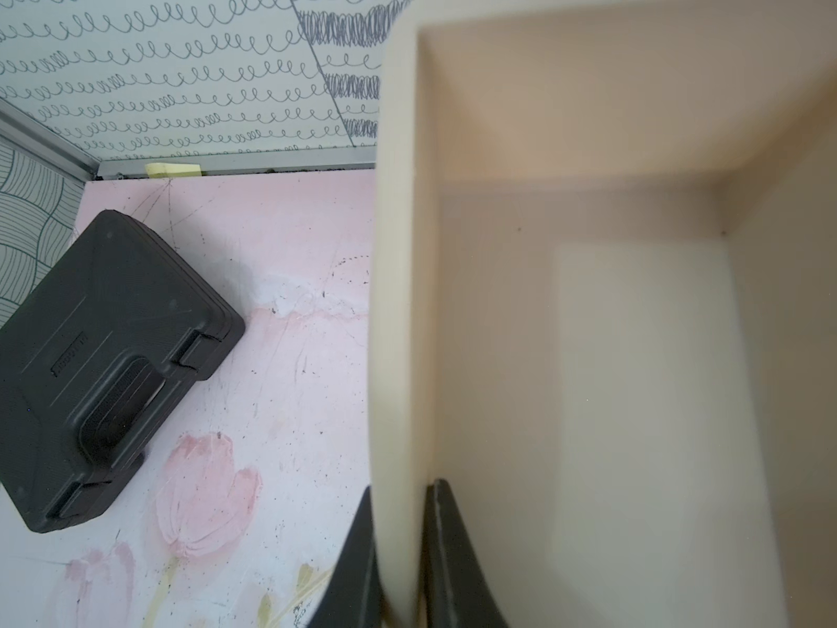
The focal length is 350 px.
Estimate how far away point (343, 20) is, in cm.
27.8
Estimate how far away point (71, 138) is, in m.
0.45
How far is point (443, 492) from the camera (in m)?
0.08
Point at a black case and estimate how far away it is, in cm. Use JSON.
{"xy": [123, 328], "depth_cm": 32.4}
